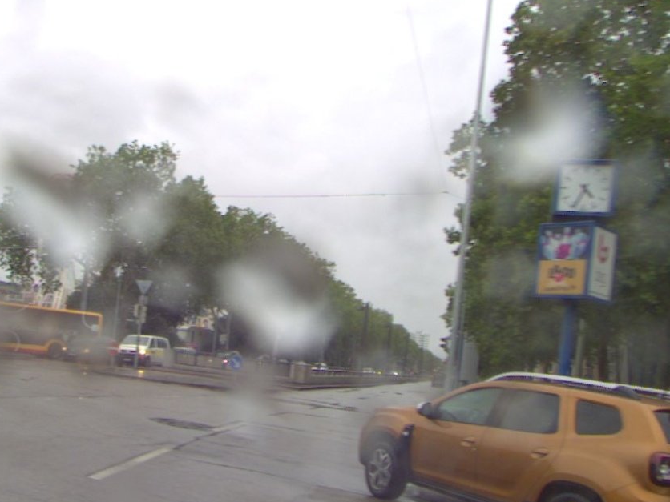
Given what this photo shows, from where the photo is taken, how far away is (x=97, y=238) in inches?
2346

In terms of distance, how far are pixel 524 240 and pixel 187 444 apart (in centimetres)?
1615

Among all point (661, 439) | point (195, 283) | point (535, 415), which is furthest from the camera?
point (195, 283)

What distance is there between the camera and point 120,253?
71.8 m

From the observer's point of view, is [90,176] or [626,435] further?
[90,176]

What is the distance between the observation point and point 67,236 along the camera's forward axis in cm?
5510

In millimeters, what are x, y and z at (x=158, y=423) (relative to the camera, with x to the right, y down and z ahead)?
(-2996, 2804, 13007)

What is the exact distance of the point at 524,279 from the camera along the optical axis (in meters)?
24.8

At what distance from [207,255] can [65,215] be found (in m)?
11.4

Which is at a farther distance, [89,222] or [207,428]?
[89,222]

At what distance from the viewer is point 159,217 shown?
6099 centimetres

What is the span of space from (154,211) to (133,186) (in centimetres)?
260

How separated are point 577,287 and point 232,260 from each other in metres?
57.6

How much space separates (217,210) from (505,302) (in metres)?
39.3

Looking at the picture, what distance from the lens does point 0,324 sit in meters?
45.6

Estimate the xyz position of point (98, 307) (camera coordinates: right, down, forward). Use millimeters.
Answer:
(-18536, 4124, 60010)

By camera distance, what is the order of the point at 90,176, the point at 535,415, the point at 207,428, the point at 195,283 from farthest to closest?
the point at 195,283 → the point at 90,176 → the point at 207,428 → the point at 535,415

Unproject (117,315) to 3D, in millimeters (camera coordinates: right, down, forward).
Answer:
(-16967, 4699, 59917)

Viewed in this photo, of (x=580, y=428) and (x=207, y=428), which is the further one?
(x=207, y=428)

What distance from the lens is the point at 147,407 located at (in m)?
16.0

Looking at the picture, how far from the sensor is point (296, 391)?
3789 cm

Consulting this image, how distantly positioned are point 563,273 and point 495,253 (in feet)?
43.6

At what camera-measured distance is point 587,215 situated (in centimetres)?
1529
